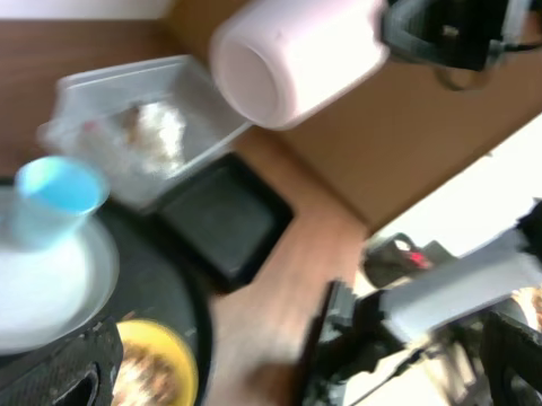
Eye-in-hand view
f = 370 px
Looking at this photo, what's the depth of the point at column 212, row 90? Answer in a sentence.
Answer: It's 75.6 centimetres away.
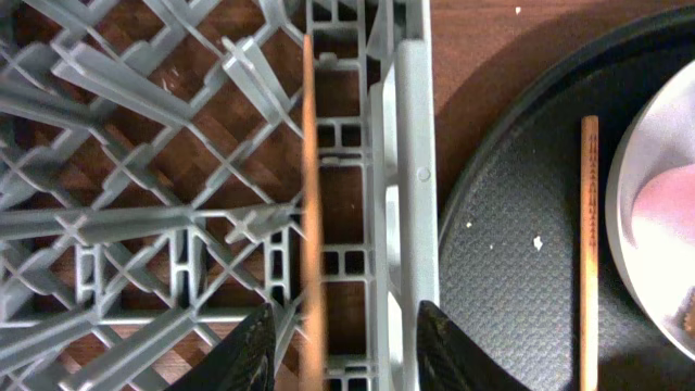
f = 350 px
Looking at this photo, what's the depth of the point at column 134, row 254? Answer in a sentence.
Answer: It's 19.1 centimetres away.
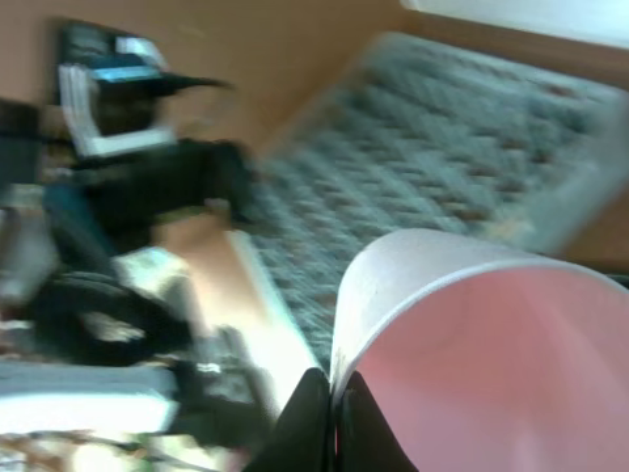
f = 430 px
Looking at this photo, what's the depth of the point at column 590, row 63? Answer in a sentence.
Answer: It's 61.7 centimetres away.
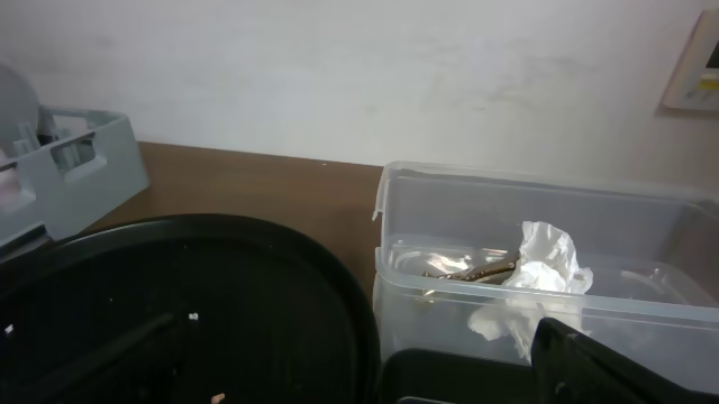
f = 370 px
Looking at this photo, what's the depth of the point at column 526, row 374? Answer in a sentence.
Answer: It's 25.8 centimetres away.
